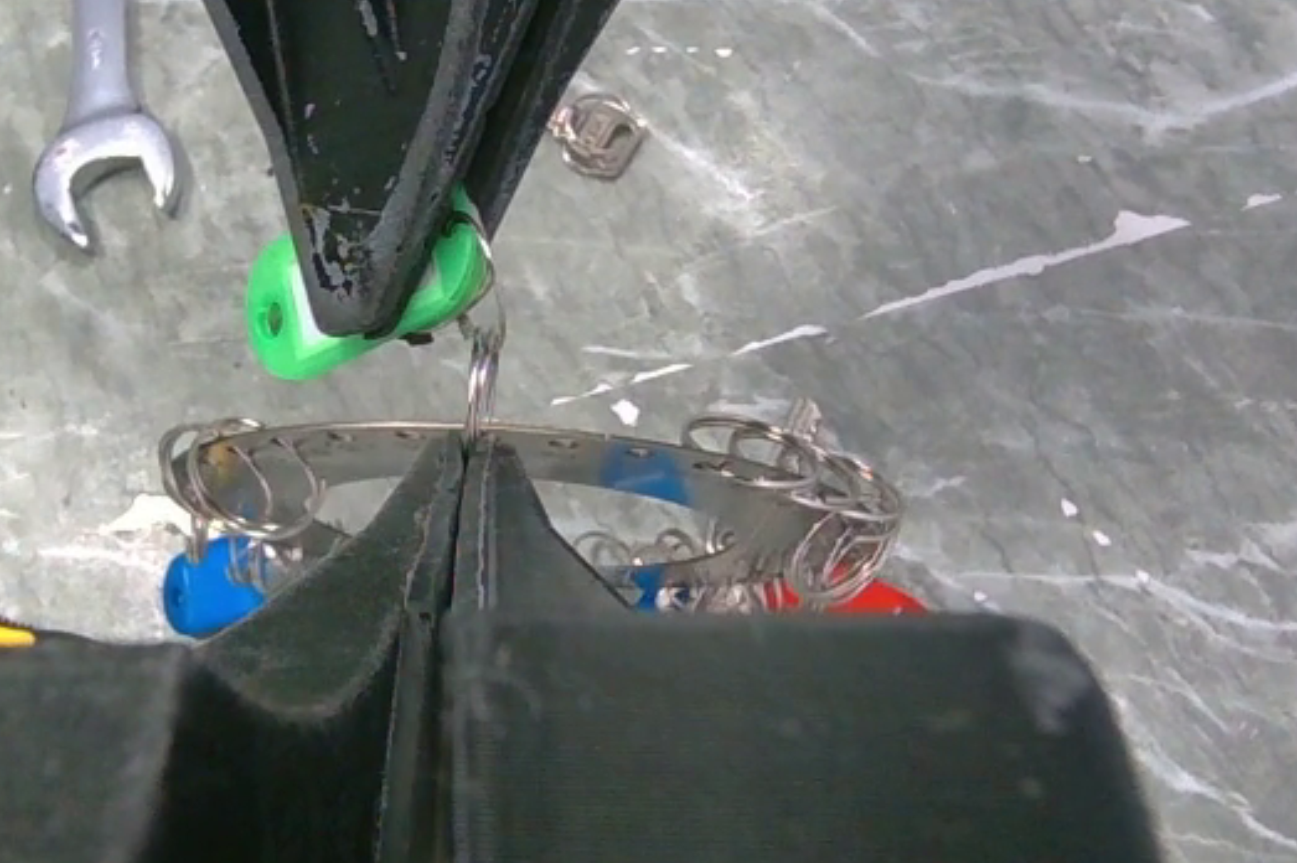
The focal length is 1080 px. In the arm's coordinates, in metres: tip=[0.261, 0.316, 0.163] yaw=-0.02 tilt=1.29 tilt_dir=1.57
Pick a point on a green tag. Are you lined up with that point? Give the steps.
Green tag: pixel (296, 350)
Spot straight below the gripper: (540, 636)
Error right in the picture ≈ -0.026 m
Error up in the picture ≈ 0.019 m
Picture right, in the arm's axes = (cos(yaw), sin(yaw)) = (cos(-0.02), sin(-0.02)) = (1.000, -0.020)
Picture up, in the arm's axes = (-sin(yaw), cos(yaw)) = (0.020, 1.000)
Move = error right × picture right + error up × picture up = -0.026 × (1.000, -0.020) + 0.019 × (0.020, 1.000) = (-0.026, 0.020) m
Target = tip + move = (0.261, 0.316) + (-0.026, 0.020) = (0.235, 0.336) m
Length of the move = √((-0.026)² + 0.020²) = 0.033 m
Lined up (within 0.02 m)? 0.033 ≥ 0.02, so no
